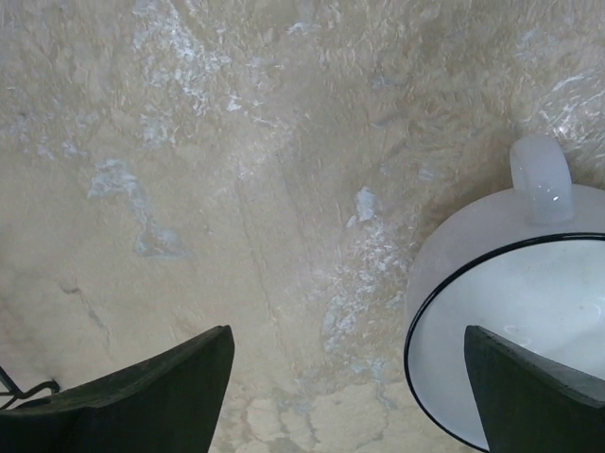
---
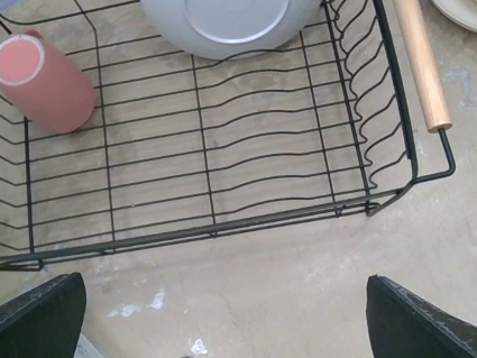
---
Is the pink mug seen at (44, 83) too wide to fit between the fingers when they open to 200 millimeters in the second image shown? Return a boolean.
false
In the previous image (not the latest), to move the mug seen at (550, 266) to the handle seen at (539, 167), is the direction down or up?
up
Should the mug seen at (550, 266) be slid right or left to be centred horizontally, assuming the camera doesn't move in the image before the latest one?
left
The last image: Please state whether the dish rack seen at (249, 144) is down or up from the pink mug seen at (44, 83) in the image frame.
down
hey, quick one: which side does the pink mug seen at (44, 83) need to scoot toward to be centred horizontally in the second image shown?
right
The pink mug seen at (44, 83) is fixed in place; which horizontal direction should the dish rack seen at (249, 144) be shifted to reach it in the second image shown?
left
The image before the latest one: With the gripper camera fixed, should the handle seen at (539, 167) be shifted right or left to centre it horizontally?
left
